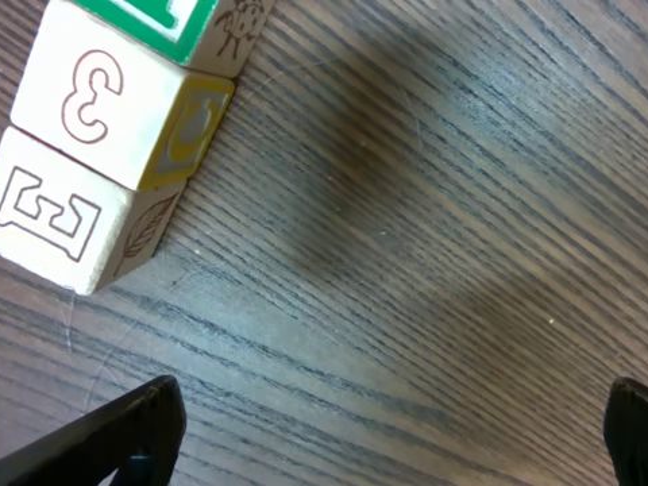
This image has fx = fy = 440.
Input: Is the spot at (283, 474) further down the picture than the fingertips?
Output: yes
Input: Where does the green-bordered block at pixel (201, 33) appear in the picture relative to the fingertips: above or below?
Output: above
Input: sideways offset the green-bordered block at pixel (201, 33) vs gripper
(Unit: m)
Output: left 0.039 metres
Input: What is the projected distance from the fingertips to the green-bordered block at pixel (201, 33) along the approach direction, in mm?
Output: 27 millimetres
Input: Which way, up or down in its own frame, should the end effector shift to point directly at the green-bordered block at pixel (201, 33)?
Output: up
